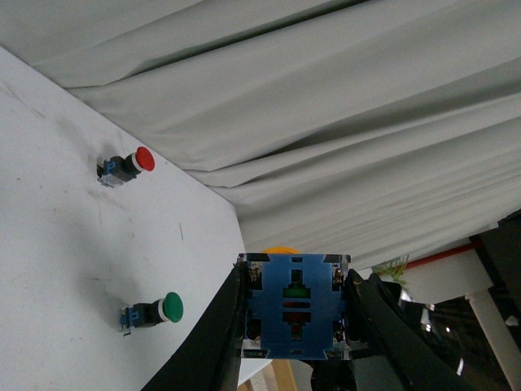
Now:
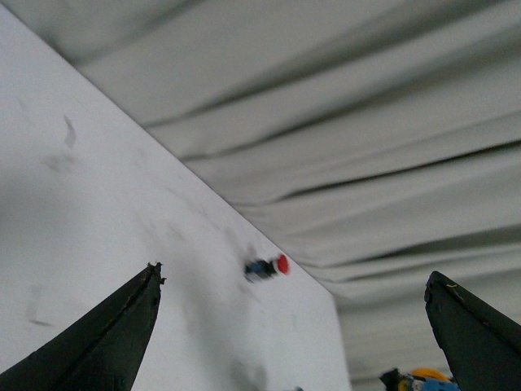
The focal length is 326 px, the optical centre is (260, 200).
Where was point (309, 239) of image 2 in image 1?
[187, 136]
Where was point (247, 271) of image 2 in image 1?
[101, 173]
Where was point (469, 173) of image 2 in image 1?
[349, 30]
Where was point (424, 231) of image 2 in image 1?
[311, 116]
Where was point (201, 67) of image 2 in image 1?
out of view
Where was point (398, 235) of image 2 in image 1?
[285, 122]
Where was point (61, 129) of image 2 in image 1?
out of view
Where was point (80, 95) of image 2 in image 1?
out of view
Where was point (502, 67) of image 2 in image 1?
out of view
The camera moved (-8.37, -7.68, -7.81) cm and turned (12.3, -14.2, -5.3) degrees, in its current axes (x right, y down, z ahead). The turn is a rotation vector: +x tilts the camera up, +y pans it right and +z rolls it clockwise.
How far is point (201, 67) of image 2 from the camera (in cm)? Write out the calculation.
Match in image 1: out of view, so can't triangulate
Depth ≈ 33.3 cm
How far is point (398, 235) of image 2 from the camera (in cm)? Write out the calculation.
Match in image 1: (285, 122)
Lens distortion: small
With the camera's turn undone = (285, 122) rotated by (-12.3, 14.2, 5.3) degrees = (372, 198)
Disparity in y = 198 - 235 = -37 px
Pixels from centre = 198 - 200 = -2 px
Depth = (focal length * move down - pixels from centre * move ahead) / disparity = (326 * (-7.68) - (-2) * (-7.81)) / (-37) = (-2503.68 - 15.62) / (-37) = -2519.3 / (-37) = 68.1 cm
